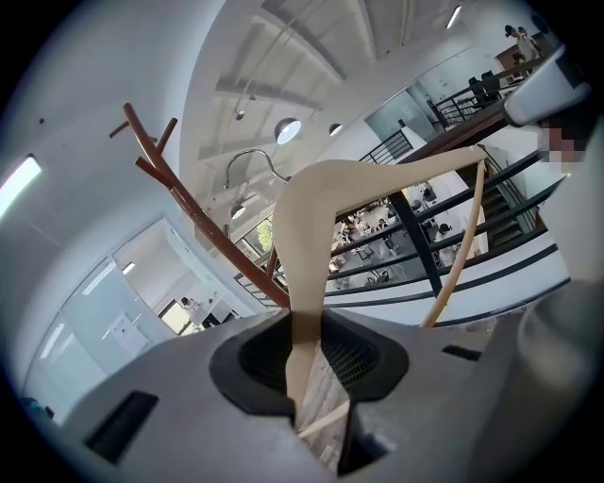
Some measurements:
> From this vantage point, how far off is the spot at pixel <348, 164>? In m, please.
Roughly 0.11 m.
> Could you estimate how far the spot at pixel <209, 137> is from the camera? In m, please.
Roughly 2.31 m.
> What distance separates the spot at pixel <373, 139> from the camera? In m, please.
Roughly 4.56 m.
